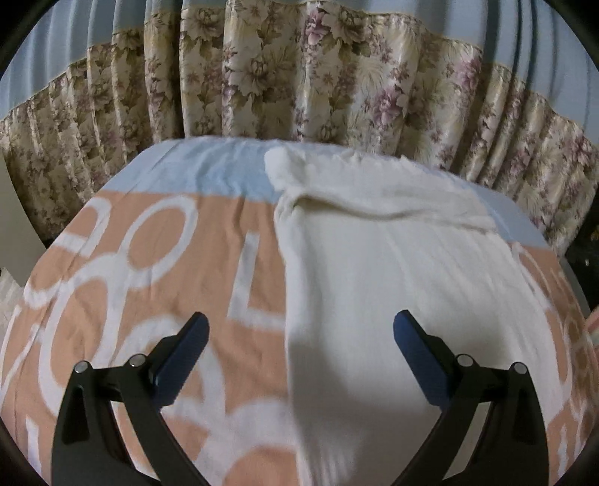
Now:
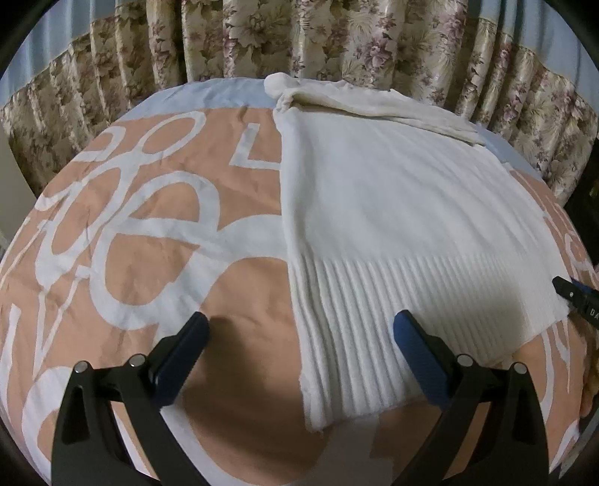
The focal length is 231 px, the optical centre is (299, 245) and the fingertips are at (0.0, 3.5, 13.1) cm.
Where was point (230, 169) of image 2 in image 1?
[229, 326]
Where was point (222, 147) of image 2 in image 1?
[217, 279]
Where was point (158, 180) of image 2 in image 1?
[150, 325]
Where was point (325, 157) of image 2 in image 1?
[333, 296]
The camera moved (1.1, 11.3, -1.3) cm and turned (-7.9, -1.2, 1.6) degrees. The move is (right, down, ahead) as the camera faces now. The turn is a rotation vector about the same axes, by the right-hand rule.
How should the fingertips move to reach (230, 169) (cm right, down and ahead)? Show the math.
Match in image 1: (229, 326)
Lens distortion: too large to triangulate
Depth by eye ~ 19.8 cm
Right of the camera ~ -6.4 cm
Down from the camera ~ -7.0 cm
From the fingertips = (right, down, depth) - fingertips = (-6.4, -7.0, 19.8) - (0.0, 3.5, 13.1) = (-6.4, -10.5, 6.7) cm
If I closed now, would that point be between the fingertips? no
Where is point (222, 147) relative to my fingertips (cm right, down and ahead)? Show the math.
Match in image 1: (217, 279)
Lens distortion: too large to triangulate
Depth by eye ~ 22.4 cm
Right of the camera ~ -8.4 cm
Down from the camera ~ -10.7 cm
From the fingertips = (right, down, depth) - fingertips = (-8.4, -10.7, 22.4) - (0.0, 3.5, 13.1) = (-8.4, -14.2, 9.3) cm
If I closed now, would that point be between the fingertips? no
